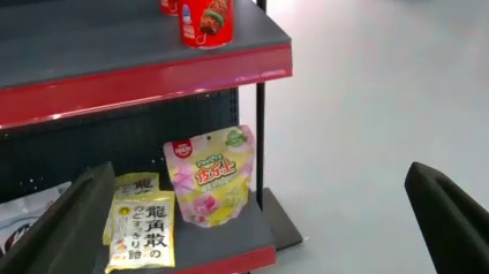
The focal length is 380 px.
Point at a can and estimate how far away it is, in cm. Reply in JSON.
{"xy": [213, 32], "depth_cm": 45.0}
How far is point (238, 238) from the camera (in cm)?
80.6
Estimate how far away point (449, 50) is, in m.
2.61
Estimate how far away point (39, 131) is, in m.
0.80
